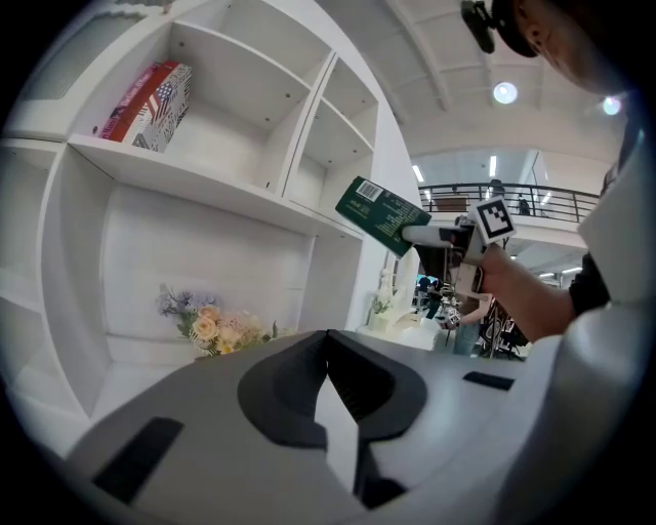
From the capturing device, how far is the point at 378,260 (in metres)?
1.107

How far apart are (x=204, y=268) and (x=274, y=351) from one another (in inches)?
18.30

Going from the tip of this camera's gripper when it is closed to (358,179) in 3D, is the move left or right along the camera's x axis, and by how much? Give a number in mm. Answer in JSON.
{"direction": "right", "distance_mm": 54}

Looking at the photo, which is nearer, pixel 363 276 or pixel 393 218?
pixel 393 218

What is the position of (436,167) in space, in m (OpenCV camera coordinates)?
(3.284, -2.729, 3.665)

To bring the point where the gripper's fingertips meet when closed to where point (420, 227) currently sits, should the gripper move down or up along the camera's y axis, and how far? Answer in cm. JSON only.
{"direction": "up", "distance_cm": 10.2}

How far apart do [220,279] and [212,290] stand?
4.4 cm

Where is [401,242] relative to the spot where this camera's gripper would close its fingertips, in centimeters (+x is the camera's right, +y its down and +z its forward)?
(11.5, -8.0, 12.8)

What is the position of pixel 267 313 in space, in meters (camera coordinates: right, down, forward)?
(-0.226, 0.208, 0.550)

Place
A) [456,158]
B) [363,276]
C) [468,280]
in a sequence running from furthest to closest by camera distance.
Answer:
[456,158], [363,276], [468,280]

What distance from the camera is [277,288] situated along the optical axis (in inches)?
22.57

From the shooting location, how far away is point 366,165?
0.494 m

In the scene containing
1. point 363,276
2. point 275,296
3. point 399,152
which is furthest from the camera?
point 399,152

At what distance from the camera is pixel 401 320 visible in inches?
52.50

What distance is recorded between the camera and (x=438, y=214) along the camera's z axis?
3.451 metres

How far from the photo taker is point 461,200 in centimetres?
321.2

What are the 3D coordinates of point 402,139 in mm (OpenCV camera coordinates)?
(800, -1253, 1298)

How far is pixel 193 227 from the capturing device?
36.0 cm

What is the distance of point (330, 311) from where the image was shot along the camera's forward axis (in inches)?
21.20

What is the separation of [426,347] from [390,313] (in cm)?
35.2

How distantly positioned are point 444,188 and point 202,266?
17.558 ft

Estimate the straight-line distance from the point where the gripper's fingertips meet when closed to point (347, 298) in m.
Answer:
0.397

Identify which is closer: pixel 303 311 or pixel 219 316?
pixel 219 316

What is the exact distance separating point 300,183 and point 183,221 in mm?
431

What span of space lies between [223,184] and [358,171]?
1.511 ft

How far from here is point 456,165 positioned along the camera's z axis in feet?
10.694

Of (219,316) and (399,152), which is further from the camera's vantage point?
(399,152)
